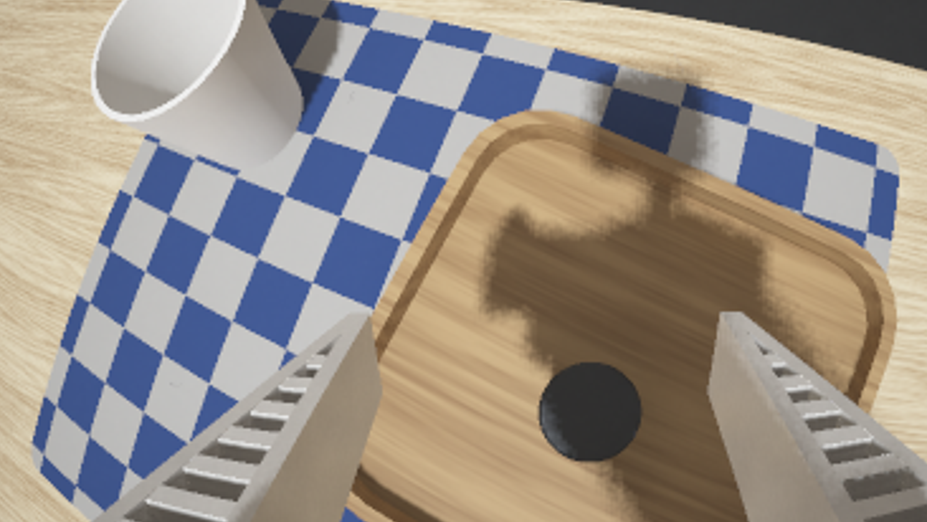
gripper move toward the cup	Left: 0.181 meters, up: 0.047 meters and forward: 0.168 meters.
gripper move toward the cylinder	Right: 0.016 meters, down: 0.070 meters and forward: 0.069 meters.
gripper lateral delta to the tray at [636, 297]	Right: 0.037 meters.
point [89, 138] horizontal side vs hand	Left.
